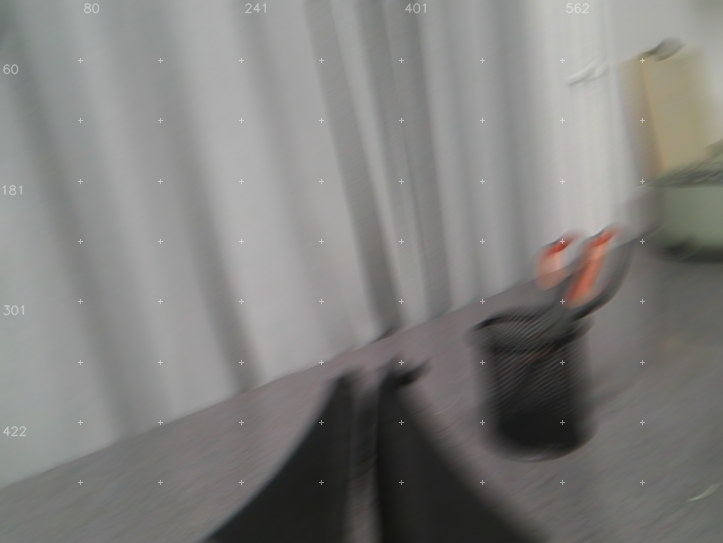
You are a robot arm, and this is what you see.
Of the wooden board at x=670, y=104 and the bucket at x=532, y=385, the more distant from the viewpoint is the wooden board.
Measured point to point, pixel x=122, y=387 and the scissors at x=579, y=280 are 0.476 m apart.
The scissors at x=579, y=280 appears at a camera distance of 0.485 m.
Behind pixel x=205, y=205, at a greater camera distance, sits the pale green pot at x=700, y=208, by 0.292 m.
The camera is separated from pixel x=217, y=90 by 0.643 m.
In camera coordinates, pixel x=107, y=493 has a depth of 0.511 m.
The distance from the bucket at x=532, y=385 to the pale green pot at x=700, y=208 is 0.678 m.
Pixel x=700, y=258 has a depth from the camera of 1.002 m.
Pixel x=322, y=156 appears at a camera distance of 0.761 m.
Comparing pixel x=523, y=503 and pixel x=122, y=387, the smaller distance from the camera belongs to pixel x=523, y=503.
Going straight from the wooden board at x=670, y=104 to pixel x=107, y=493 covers 1.125 m.
